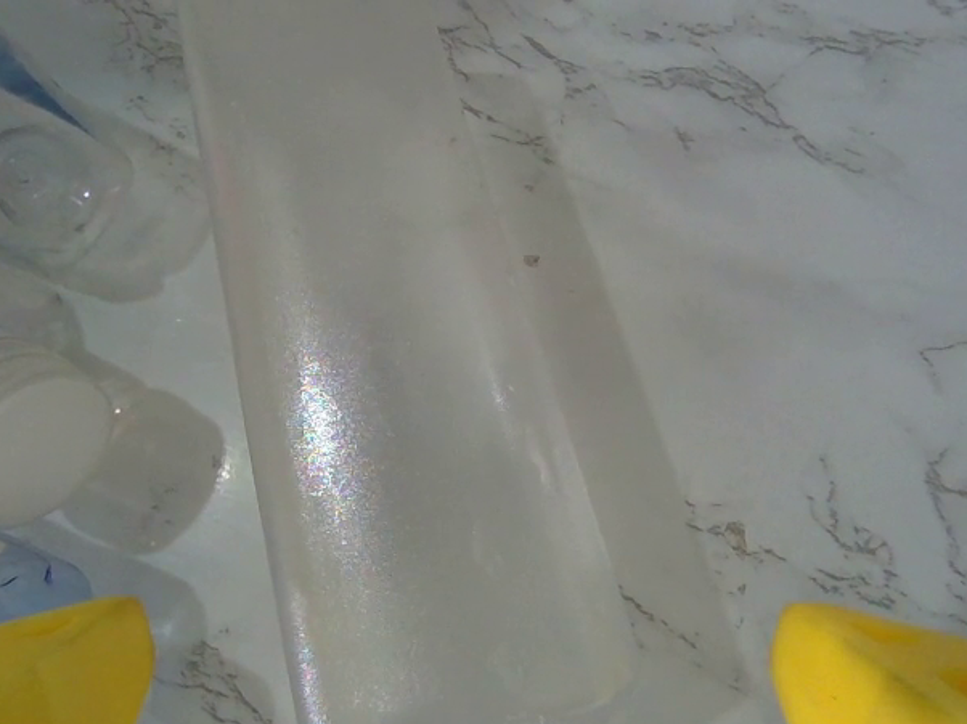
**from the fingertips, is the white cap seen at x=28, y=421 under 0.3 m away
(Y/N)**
Y

